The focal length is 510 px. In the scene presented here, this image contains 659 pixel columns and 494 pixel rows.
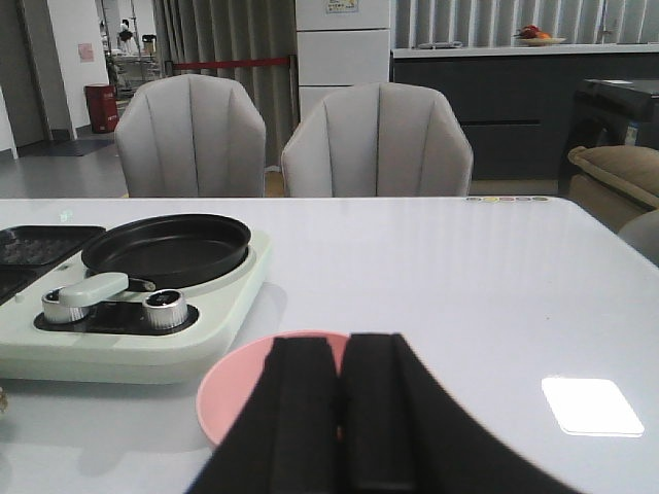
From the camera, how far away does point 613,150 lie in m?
1.491

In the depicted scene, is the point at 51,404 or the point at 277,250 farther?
the point at 277,250

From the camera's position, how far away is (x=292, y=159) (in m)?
1.281

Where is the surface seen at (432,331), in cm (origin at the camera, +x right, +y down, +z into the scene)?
(10.3, 9.4, 49.4)

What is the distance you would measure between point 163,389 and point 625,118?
1.792 metres

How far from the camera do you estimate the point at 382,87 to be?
135.7 cm

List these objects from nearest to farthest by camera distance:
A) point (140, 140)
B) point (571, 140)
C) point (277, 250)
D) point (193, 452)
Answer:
point (193, 452) → point (277, 250) → point (140, 140) → point (571, 140)

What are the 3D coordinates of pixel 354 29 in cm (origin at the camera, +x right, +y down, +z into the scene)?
(16.8, -123.9, 306.5)

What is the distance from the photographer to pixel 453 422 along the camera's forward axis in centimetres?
7.8

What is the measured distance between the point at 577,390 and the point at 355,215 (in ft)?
1.524

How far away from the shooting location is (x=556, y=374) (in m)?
0.429

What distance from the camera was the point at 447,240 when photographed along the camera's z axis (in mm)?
713

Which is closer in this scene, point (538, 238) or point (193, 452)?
point (193, 452)

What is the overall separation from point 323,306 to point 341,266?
0.104m

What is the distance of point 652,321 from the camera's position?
19.81 inches

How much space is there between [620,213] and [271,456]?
1.488 m

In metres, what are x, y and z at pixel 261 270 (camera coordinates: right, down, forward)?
(-0.067, 0.036, 0.519)

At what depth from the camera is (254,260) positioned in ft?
1.698

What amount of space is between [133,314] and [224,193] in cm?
143.3

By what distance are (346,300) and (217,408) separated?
0.246 meters

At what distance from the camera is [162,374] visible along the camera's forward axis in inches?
15.07

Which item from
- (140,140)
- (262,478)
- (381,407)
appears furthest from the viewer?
(140,140)

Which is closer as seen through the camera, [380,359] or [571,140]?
[380,359]
